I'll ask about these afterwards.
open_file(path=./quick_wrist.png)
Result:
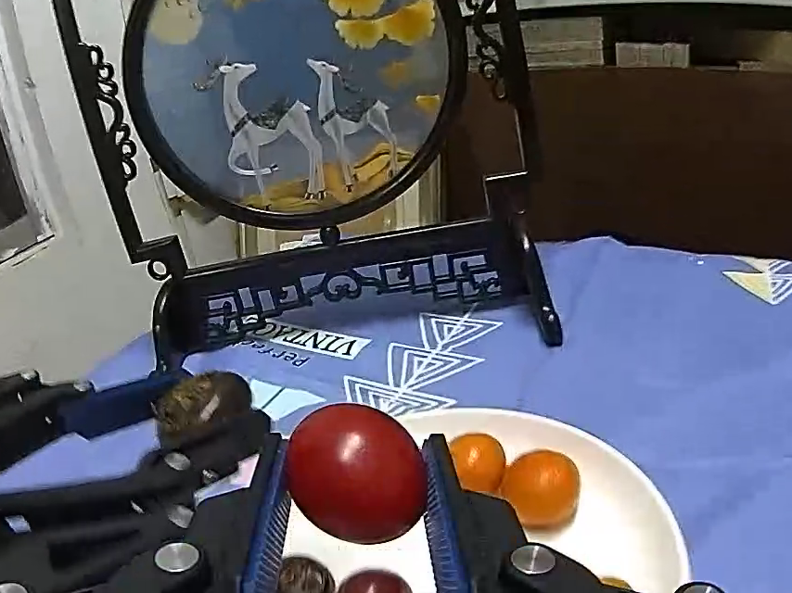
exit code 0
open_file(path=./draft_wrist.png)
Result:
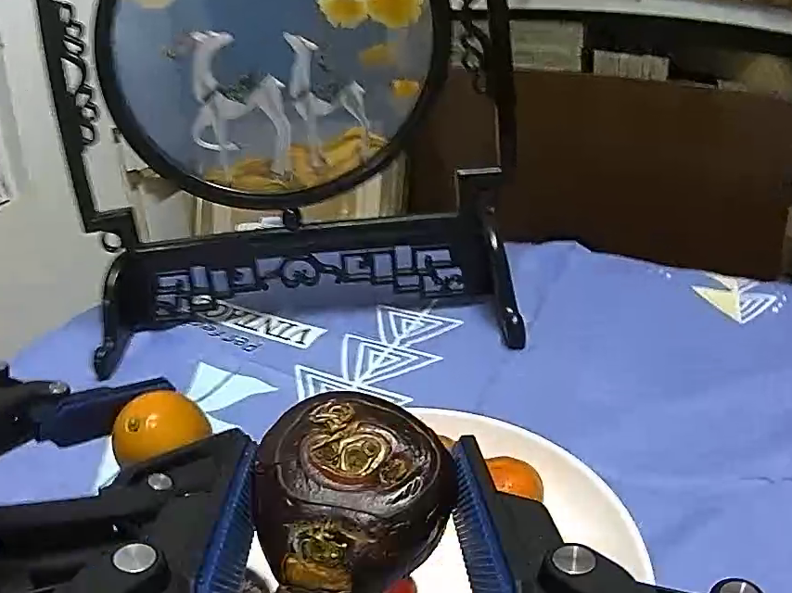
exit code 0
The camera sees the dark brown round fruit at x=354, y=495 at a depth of 100 millimeters.
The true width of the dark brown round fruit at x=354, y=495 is 40 millimeters.
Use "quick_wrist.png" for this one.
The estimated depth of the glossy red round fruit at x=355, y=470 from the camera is 106 millimeters.
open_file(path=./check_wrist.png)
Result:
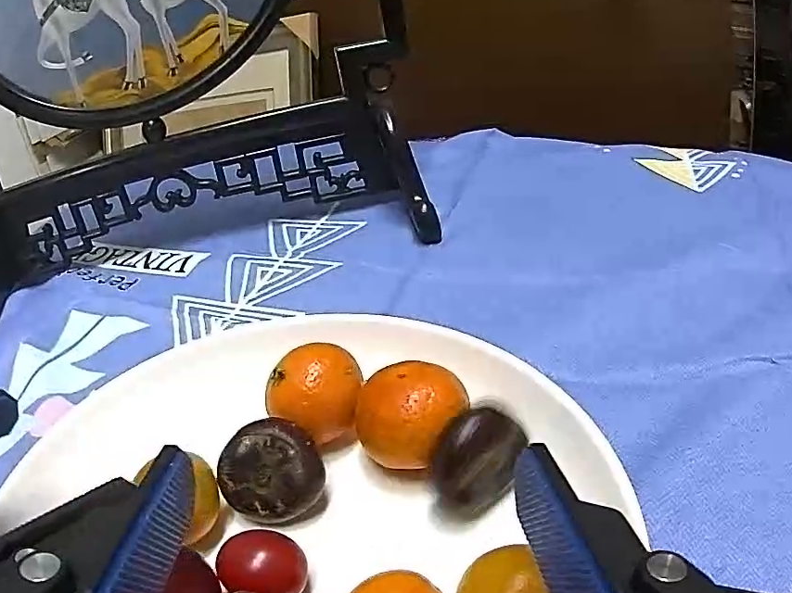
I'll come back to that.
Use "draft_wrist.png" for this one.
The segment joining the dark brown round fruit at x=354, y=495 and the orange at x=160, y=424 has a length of 100 millimeters.
